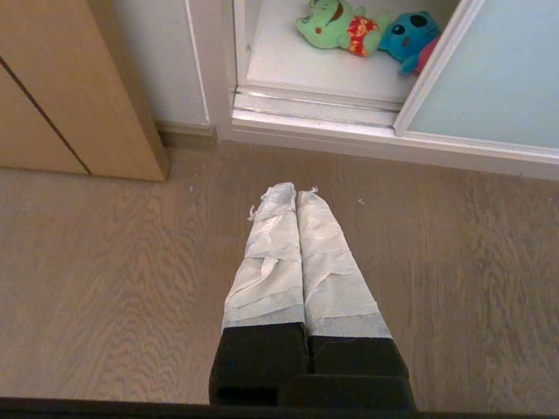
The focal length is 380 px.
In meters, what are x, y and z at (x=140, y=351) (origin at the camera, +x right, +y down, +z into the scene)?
(-0.257, 0.262, 0.675)

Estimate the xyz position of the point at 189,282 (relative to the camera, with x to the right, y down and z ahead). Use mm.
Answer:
(-178, 145, 734)

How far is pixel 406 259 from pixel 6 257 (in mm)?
815

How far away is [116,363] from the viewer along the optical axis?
66.3cm

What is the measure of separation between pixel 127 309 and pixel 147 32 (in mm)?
492

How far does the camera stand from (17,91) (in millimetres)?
539

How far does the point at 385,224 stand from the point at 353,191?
0.325 ft

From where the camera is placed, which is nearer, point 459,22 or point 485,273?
point 459,22

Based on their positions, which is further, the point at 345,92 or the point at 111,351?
the point at 345,92

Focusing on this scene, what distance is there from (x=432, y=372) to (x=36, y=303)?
0.759m

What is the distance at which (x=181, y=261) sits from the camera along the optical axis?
75.0 cm

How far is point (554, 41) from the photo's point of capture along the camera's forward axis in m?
0.586

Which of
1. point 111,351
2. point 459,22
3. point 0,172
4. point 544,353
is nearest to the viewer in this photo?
point 459,22

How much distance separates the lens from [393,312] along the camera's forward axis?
74.1 centimetres

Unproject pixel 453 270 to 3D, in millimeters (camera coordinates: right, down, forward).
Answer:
(352, 124, 787)

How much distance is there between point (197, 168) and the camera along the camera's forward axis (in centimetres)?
84.3

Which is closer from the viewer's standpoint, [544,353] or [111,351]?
[111,351]

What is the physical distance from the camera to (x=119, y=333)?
26.93 inches

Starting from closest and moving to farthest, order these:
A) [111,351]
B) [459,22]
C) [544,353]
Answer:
[459,22] → [111,351] → [544,353]

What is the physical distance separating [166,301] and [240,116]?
0.419 metres

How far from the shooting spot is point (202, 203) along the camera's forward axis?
80.7cm

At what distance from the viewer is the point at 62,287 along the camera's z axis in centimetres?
71.0

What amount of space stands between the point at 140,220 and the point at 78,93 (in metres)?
0.310
